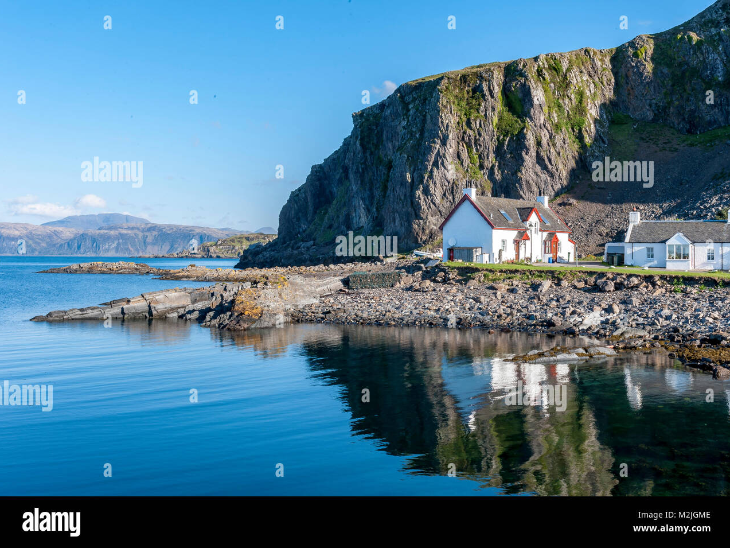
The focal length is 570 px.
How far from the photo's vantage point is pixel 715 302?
117 feet

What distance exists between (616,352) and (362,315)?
2021cm

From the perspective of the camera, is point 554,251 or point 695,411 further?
point 554,251

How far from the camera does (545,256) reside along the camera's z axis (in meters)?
64.8

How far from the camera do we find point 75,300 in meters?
69.3

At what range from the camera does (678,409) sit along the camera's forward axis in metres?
18.8

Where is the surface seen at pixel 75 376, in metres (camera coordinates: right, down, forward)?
(-13.58, 4.82, 26.72)

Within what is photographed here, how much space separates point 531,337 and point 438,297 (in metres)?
14.0

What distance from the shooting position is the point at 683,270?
49.7 metres

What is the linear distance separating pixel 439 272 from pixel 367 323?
52.6 feet

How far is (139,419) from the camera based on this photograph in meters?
19.3

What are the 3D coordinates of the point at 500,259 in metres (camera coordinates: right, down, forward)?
(14.04, -1.54, 58.96)

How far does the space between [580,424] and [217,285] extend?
136 feet

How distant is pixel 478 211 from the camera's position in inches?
2332

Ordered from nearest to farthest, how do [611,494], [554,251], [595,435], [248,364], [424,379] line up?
[611,494] → [595,435] → [424,379] → [248,364] → [554,251]

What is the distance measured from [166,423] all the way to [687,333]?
26.0 metres

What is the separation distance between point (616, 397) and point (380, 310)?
2537cm

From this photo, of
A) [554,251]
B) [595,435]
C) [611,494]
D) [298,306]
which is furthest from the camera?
[554,251]

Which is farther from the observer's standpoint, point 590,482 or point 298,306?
point 298,306

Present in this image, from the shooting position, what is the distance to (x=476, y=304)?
42697mm

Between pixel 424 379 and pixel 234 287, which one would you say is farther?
pixel 234 287

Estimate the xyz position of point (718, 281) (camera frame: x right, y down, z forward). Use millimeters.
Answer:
(25174, 533, 40404)

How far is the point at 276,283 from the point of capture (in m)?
50.9
